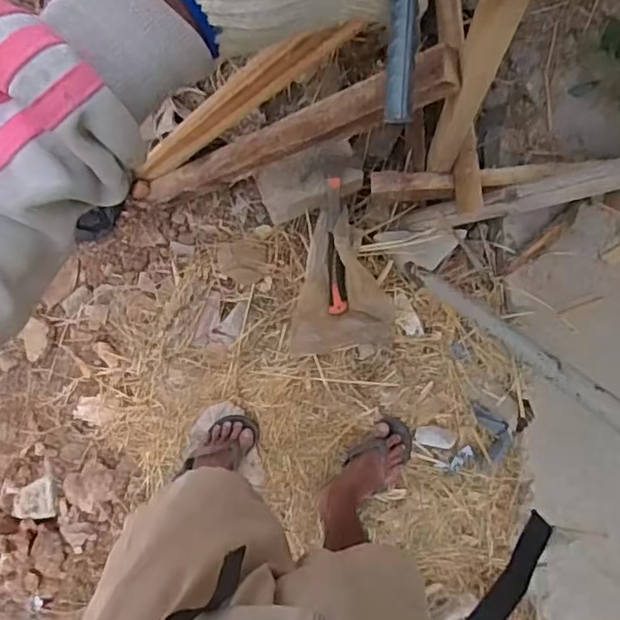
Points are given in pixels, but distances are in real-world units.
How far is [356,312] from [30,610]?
1031mm

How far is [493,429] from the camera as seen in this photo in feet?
4.283

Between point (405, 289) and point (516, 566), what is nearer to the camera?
point (516, 566)

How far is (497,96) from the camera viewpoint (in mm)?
1307

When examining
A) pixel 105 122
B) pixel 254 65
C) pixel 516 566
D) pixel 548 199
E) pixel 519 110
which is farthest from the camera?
pixel 519 110

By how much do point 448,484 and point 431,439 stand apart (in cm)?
10.0

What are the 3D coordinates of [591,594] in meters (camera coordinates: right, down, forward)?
(0.591, 0.596, 1.270)

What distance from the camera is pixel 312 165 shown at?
4.117ft

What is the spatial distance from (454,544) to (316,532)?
0.297 meters

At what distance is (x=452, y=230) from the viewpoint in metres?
1.302

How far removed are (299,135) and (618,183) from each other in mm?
567

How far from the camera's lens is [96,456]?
1.409 meters

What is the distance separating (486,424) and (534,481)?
0.492 feet

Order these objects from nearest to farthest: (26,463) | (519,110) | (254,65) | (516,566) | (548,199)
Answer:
(516,566) → (254,65) → (548,199) → (519,110) → (26,463)

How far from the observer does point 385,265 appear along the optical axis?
4.344 feet

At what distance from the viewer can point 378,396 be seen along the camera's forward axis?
1.347 metres

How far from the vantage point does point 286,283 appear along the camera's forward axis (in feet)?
4.479

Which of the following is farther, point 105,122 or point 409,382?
point 409,382

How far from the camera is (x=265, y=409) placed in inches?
53.68

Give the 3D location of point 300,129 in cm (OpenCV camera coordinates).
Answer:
(-1.7, -32.4, 108.4)

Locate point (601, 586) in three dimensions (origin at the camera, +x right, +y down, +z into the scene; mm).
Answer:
(606, 575, 1259)

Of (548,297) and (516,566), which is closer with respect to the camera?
(516,566)

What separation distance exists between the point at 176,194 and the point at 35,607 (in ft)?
3.322
